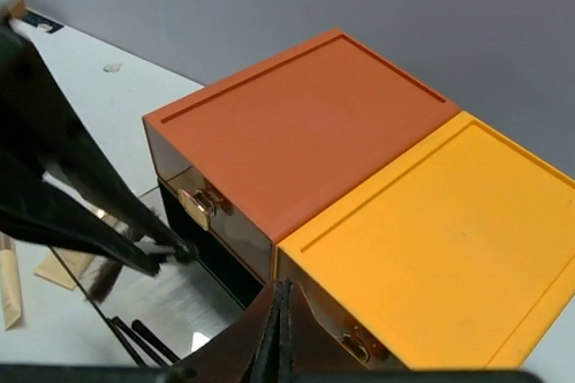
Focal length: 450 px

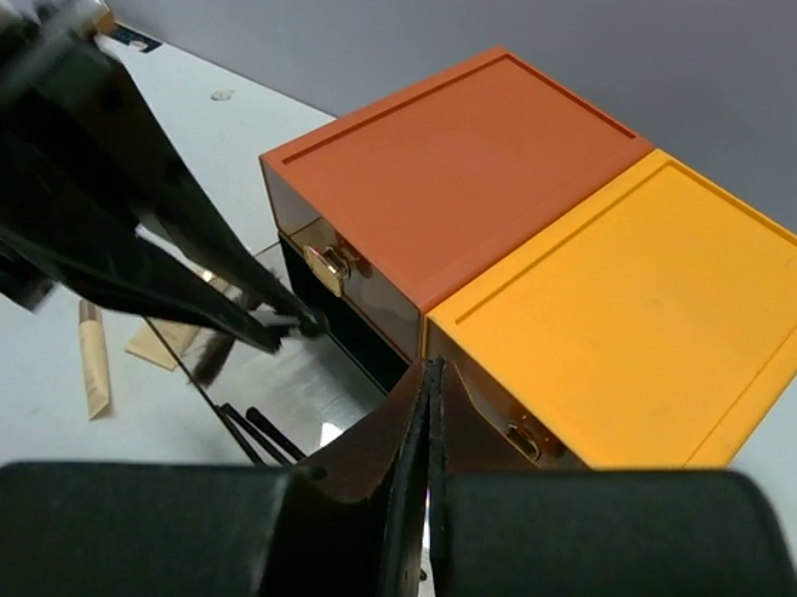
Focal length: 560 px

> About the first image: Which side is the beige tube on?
left
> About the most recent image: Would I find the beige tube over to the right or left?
left
